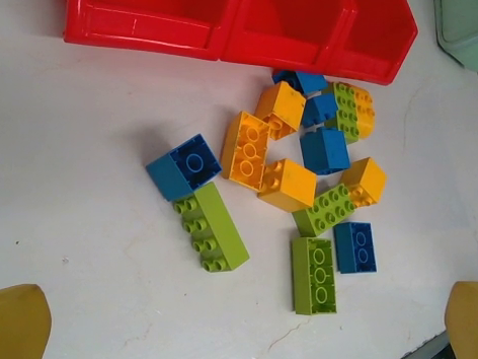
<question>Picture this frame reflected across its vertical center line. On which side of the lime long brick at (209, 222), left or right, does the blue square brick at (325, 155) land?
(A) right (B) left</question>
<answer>B</answer>
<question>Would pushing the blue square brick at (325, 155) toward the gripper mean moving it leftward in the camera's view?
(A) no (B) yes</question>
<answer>B</answer>
